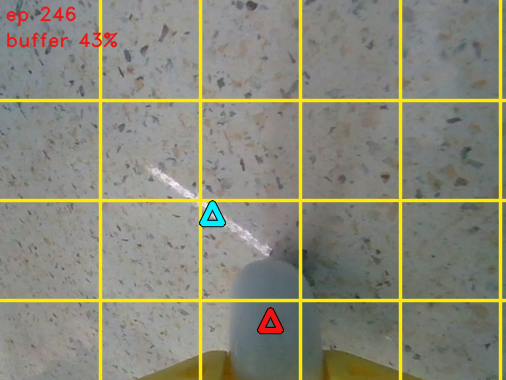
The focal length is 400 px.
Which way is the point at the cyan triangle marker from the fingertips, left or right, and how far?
Left: 1.9cm
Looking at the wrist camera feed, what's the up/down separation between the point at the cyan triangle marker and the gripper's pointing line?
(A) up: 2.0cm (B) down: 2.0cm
A
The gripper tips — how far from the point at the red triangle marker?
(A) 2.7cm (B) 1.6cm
B
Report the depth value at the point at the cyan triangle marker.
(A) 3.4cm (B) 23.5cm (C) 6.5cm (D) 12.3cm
D
